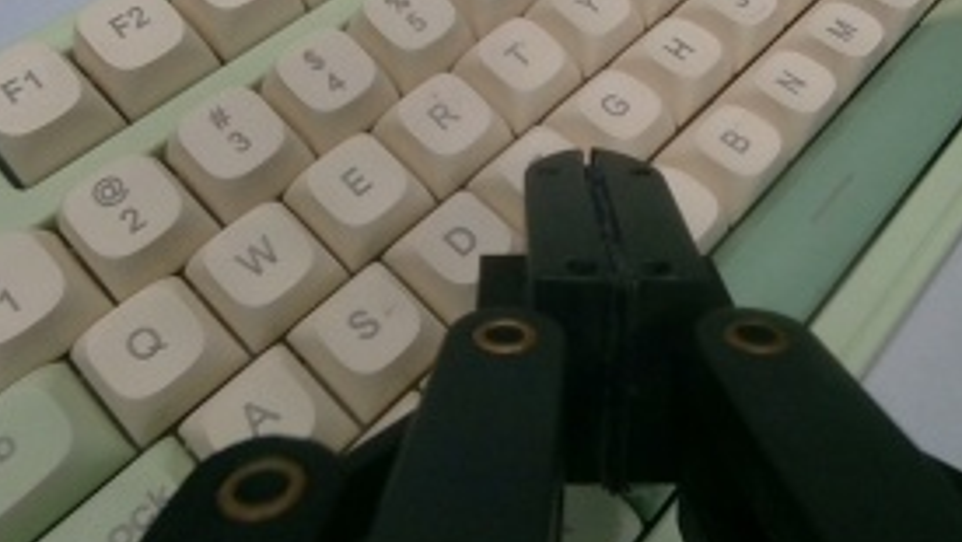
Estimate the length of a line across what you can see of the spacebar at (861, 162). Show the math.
Actual span ≈ 1.7 cm
Endpoints: (822, 132), (902, 194)
Span in the image = √((902 − 822)² + (194 − 132)²) = 101 px
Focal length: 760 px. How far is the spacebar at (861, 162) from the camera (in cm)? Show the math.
Depth = focal length × actual span / span in the image = 760 × 1.7 / 101 = 12.8 cm
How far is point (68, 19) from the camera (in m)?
0.130
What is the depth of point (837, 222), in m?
0.126
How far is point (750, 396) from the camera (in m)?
0.059
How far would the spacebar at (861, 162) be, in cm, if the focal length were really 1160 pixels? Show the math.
Depth = focal length × actual span / span in the image = 1160 × 1.7 / 101 = 19.5 cm
